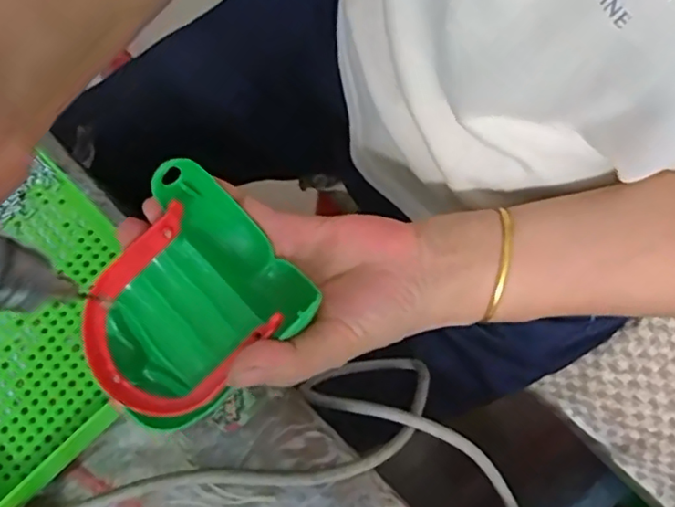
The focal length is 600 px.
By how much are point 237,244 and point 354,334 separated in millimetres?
75

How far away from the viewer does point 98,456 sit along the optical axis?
0.33m

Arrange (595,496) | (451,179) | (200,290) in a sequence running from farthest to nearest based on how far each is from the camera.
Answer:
(595,496)
(451,179)
(200,290)

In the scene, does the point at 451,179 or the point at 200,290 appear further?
the point at 451,179

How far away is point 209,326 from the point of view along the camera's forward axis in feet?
0.89

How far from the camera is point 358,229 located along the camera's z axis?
301mm

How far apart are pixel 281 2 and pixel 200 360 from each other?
1.124 feet

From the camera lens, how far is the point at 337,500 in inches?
12.47

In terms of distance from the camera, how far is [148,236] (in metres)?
0.26

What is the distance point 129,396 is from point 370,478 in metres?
0.14

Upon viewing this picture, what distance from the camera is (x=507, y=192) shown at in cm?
34.0

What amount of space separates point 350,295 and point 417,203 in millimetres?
126

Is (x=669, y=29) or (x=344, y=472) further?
(x=344, y=472)

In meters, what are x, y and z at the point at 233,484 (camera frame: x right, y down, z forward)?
(-0.056, 0.125, 0.317)

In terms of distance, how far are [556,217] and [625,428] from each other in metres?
0.28

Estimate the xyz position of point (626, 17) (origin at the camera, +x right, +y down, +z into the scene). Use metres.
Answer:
(0.091, -0.074, 0.192)

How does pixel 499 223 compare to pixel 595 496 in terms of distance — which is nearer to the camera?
pixel 499 223

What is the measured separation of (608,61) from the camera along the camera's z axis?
0.21 m

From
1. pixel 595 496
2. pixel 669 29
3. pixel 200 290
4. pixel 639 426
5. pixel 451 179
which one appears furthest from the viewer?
pixel 595 496

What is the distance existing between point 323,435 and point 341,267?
102 mm

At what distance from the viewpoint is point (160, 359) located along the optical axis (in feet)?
0.90

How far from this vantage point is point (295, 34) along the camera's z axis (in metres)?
0.50

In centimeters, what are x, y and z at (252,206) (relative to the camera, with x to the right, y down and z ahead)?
(-4.3, -2.3, 29.8)
